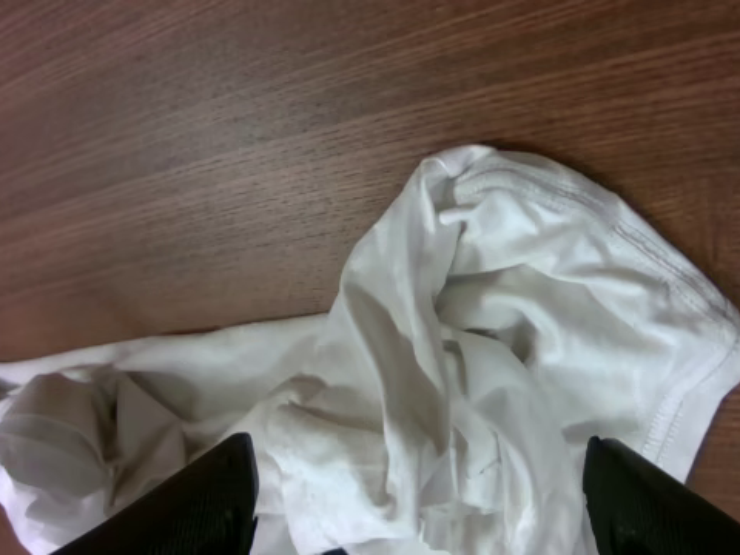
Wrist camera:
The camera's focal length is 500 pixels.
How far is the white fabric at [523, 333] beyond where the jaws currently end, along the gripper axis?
Close to 9.8 centimeters.

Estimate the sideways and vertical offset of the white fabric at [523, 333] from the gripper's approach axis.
It's 3.5 centimeters right and 3.1 centimeters down in the gripper's frame.

